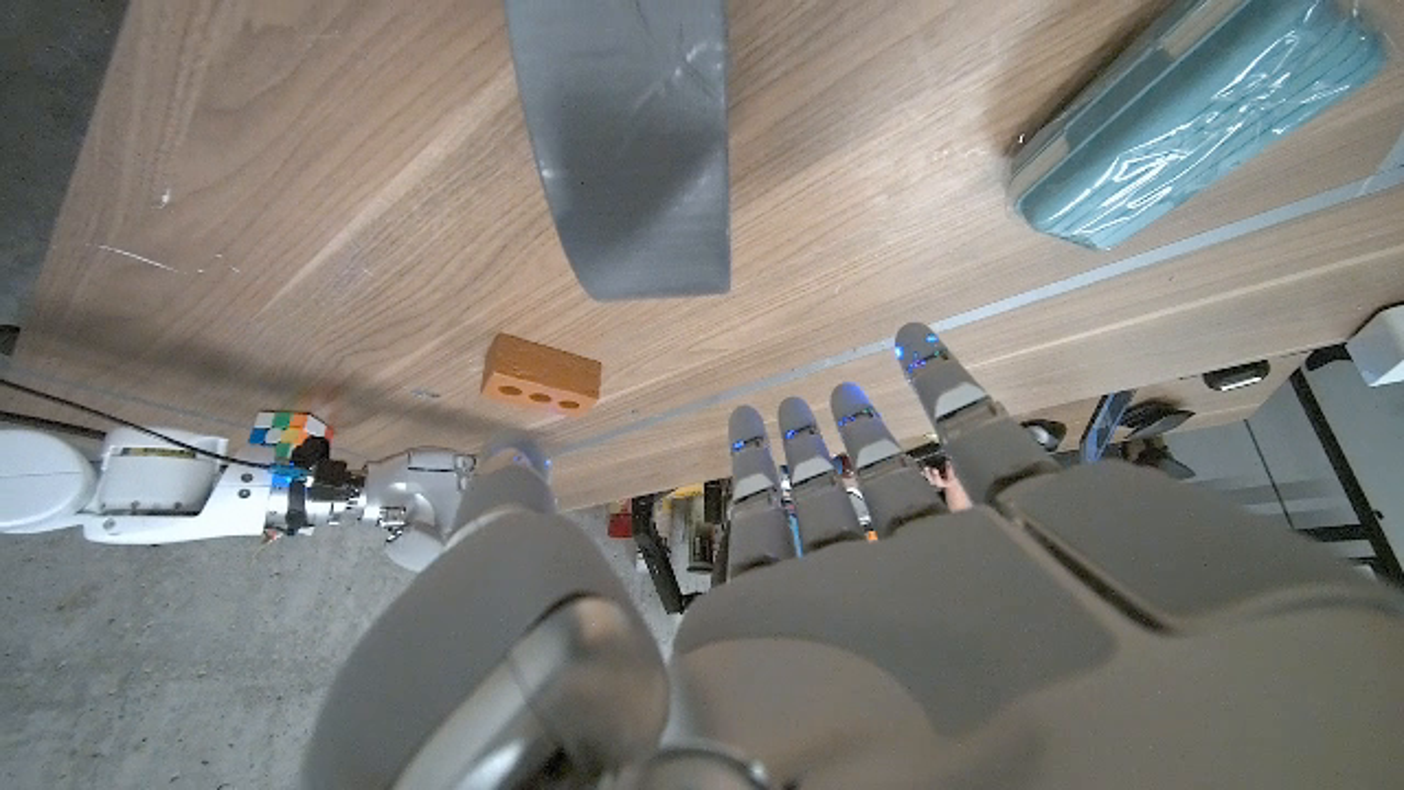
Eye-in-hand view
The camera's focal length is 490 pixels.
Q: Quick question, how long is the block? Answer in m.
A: 0.103 m.
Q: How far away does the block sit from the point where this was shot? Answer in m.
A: 0.450 m.
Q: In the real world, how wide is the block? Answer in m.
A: 0.059 m.
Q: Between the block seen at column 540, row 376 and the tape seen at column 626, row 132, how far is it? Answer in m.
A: 0.353 m.
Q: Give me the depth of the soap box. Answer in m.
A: 0.212 m.
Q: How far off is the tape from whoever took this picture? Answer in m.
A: 0.124 m.
